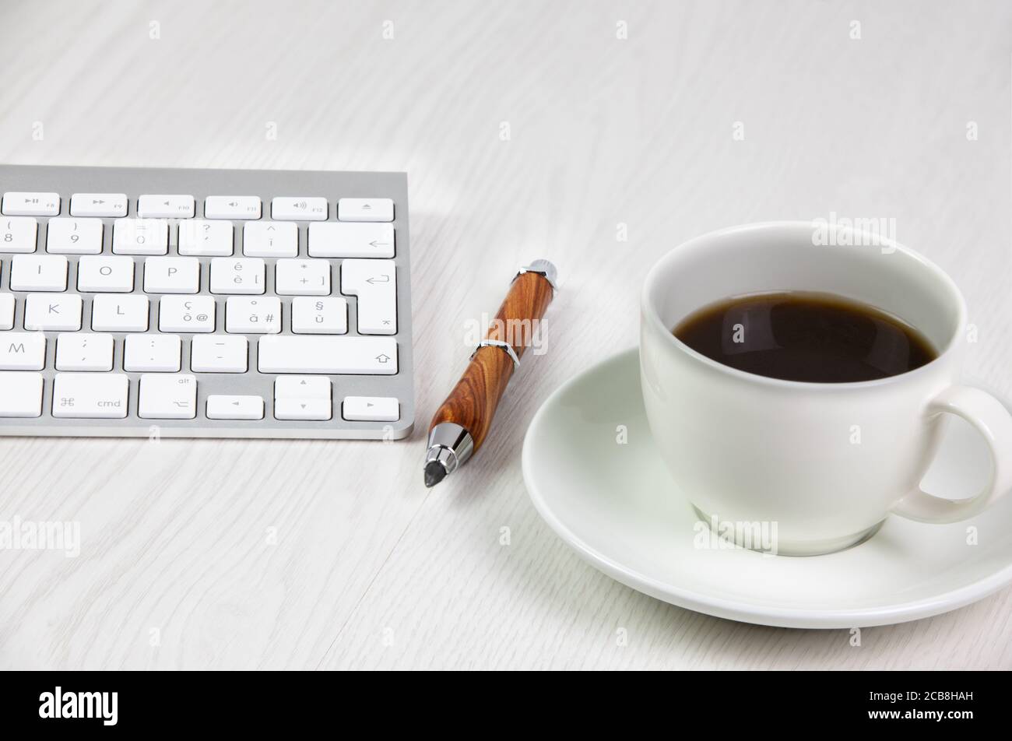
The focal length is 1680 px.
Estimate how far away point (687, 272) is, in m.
0.435
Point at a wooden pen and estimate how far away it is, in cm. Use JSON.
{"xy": [488, 374], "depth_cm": 47.0}
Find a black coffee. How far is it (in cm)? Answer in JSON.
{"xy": [806, 338], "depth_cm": 43.0}
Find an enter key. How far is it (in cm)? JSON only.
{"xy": [373, 293], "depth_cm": 48.9}
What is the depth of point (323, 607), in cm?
41.8
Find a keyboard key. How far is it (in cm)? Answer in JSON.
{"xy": [327, 354], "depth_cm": 47.5}
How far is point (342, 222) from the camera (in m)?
0.506
